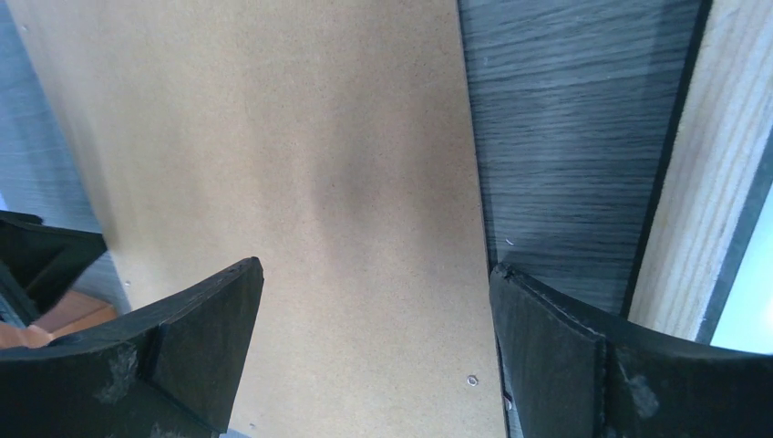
The brown board @ [264, 118] - right of the hand or not? Yes or no?
No.
Along the gripper's axis, how far is the brown board @ [264, 118] ahead of the jaws?
Approximately 2.8 inches.
